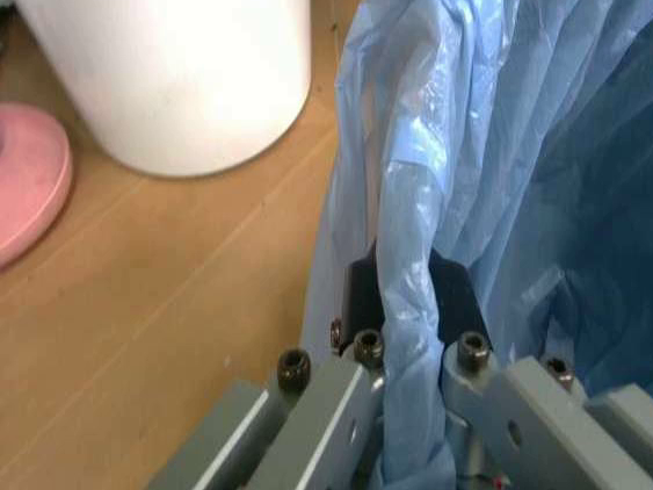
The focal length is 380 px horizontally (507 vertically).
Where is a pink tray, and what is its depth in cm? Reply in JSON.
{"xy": [35, 145], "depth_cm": 51.2}
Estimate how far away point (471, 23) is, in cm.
10.1
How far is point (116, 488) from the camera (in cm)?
36.4
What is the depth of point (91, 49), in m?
0.405
